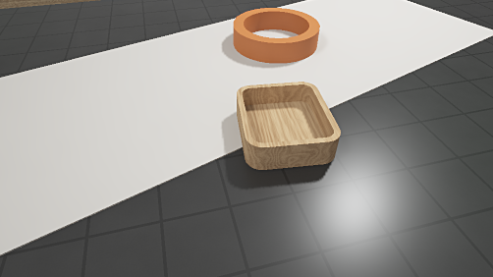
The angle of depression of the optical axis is 42 degrees.
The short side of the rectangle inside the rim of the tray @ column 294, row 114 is 6 centimeters.
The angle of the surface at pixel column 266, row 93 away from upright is 0 degrees.
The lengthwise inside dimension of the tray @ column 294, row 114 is 7 centimeters.
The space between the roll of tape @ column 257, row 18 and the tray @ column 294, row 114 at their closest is 7 centimeters.
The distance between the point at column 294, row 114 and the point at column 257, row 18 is 18 centimeters.
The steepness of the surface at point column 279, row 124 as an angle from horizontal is 0 degrees.
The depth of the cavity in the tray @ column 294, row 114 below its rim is 2 centimeters.
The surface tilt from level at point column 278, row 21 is 90 degrees.
